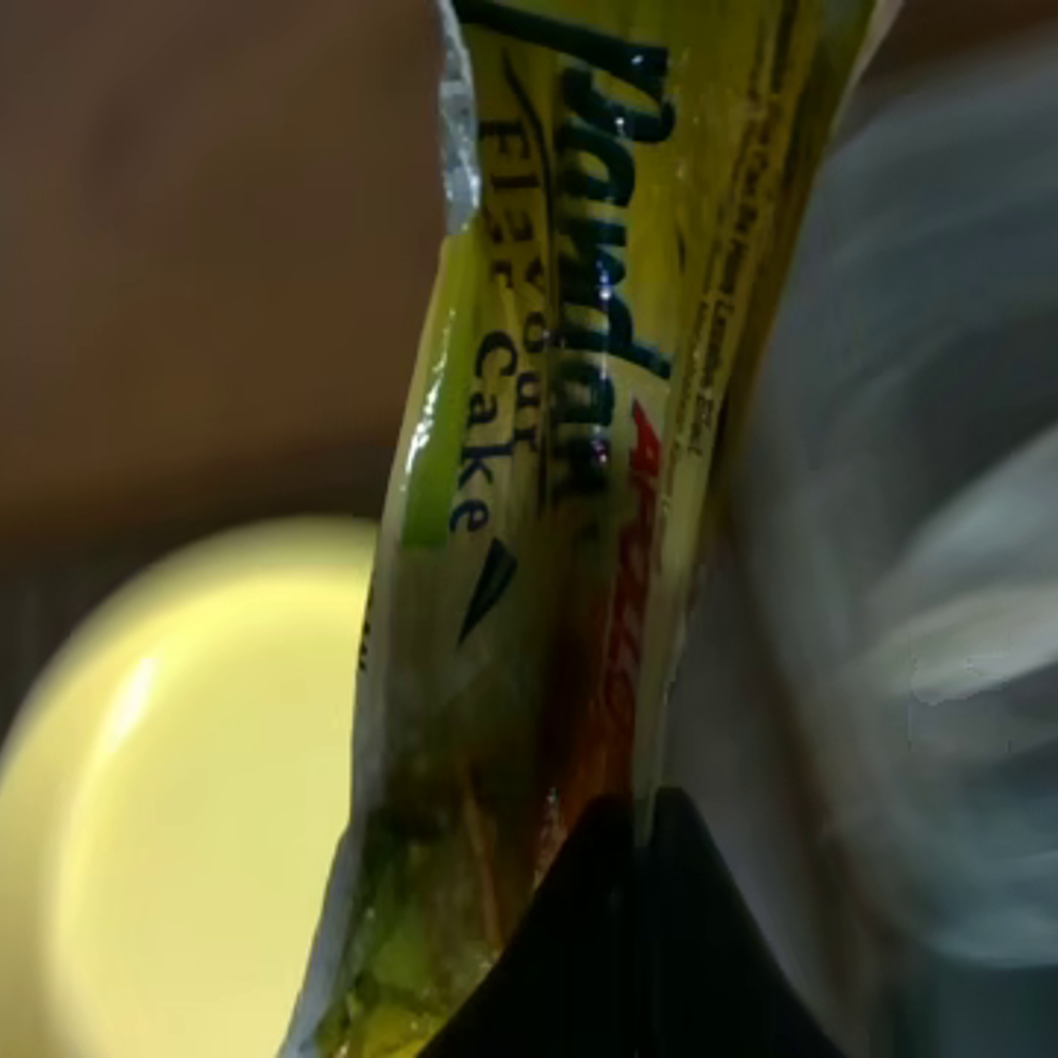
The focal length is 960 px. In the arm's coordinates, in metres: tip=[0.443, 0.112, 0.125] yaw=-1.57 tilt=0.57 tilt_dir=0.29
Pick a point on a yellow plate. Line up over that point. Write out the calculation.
Yellow plate: pixel (168, 797)
Going straight down, the gripper lands at: (730, 737)
Offset right in the image ≈ -0.143 m
Offset up in the image ≈ -0.018 m
Image right, in the arm's axes = (cos(yaw), sin(yaw)) = (cos(-1.57), sin(-1.57)) = (0.001, -1.000)
Image up, in the arm's axes = (-sin(yaw), cos(yaw)) = (1.000, 0.001)
Move = offset right · image right + offset up · image up = -0.143 · (0.001, -1.000) + (-0.018) · (1.000, 0.001) = (-0.018, 0.143) m
Target = tip + move = (0.443, 0.112) + (-0.018, 0.143) = (0.425, 0.255) m
Length of the move = √((-0.018)² + 0.143²) = 0.144 m
Lined up to begin with (within 0.02 m)? 0.144 ≥ 0.02, so no
